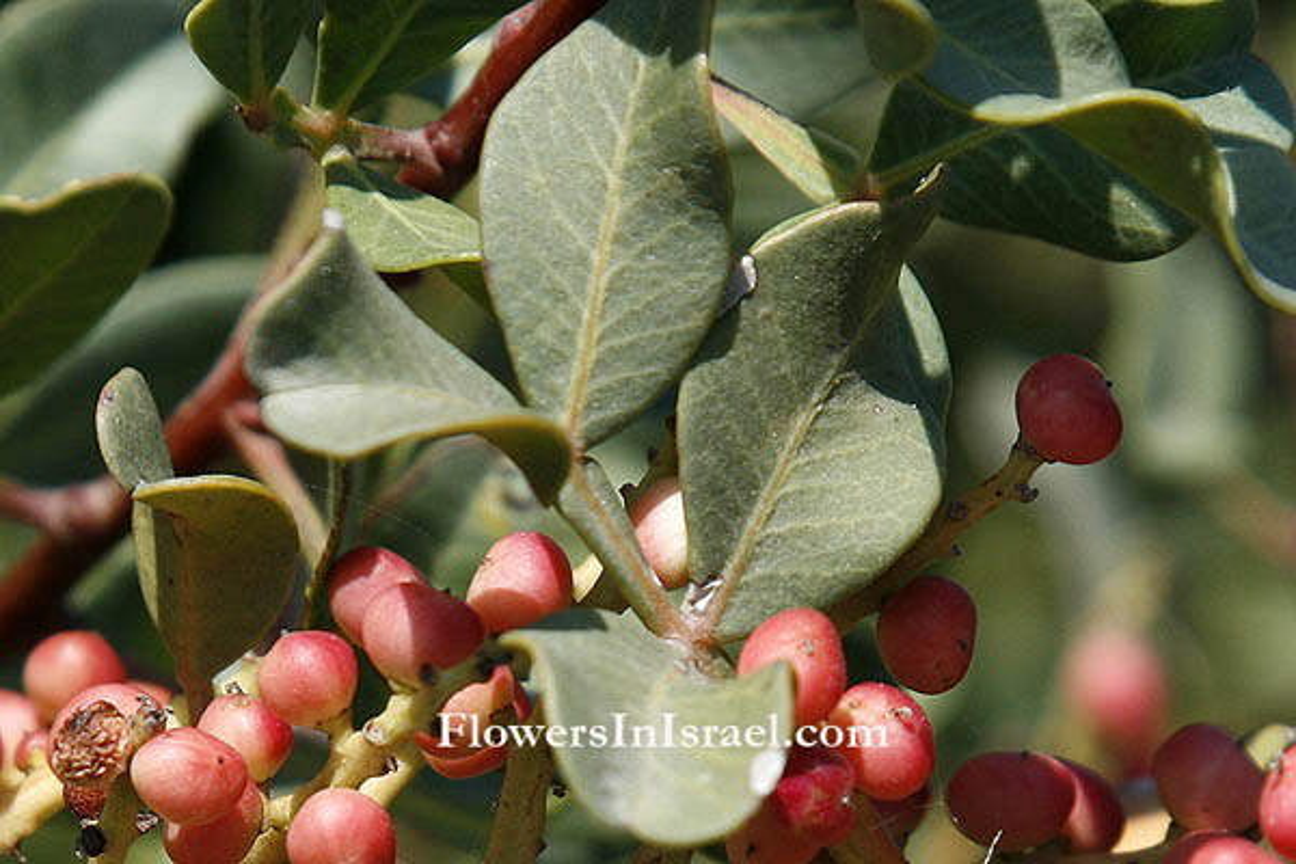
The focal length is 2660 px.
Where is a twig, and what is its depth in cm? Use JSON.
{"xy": [942, 534], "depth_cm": 12.1}
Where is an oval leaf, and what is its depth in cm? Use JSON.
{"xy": [815, 415], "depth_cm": 11.9}
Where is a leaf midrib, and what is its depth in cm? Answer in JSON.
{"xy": [599, 262], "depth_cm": 11.6}
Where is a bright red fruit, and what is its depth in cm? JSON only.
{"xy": [1011, 798], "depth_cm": 12.8}
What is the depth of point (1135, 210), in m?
0.126
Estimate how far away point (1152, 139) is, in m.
0.109
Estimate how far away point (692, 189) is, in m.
0.116
